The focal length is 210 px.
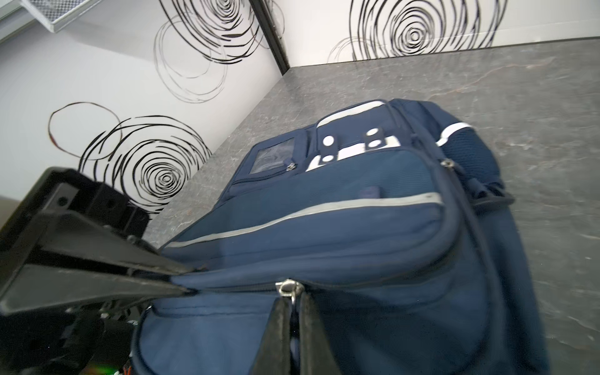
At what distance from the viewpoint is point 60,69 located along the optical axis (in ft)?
1.377

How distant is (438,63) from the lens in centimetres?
42.9

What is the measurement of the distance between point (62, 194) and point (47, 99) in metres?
0.482

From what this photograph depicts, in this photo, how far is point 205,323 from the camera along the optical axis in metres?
0.120

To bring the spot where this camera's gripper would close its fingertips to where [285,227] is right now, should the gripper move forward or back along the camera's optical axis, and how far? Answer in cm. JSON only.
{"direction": "forward", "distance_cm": 4.9}

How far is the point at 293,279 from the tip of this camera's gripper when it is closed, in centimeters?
1.0

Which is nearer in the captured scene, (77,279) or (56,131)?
(77,279)

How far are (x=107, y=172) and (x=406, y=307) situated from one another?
2.168 ft

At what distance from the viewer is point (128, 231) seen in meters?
0.165

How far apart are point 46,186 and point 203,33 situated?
2.016 feet

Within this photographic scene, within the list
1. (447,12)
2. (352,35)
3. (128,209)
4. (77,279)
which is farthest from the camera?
(352,35)

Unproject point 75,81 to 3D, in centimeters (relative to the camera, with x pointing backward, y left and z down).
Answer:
(-43.8, 45.5, -20.5)

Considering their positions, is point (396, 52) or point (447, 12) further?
point (396, 52)

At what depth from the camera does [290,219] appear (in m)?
0.149

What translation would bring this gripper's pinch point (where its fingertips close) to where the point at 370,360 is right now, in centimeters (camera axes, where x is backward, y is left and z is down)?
(-0.4, -3.7, 2.6)

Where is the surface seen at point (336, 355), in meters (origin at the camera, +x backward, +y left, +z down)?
(-0.097, -0.020, 0.074)

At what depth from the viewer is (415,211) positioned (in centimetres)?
11.6

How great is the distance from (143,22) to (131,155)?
298 millimetres

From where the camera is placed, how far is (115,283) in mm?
111

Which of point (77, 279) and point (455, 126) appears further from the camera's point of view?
point (455, 126)

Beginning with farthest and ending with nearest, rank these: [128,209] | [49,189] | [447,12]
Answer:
[447,12] > [128,209] > [49,189]

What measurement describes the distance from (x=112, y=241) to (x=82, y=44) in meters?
0.546

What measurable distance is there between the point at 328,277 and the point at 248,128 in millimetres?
570

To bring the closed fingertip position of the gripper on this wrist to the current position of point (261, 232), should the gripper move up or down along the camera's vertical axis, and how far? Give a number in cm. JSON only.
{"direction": "up", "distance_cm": 2.0}

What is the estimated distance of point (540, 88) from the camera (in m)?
0.307

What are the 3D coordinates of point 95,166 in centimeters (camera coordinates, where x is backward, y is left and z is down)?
(-49.5, 46.7, -4.3)

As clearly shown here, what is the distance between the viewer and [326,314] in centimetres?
10.1
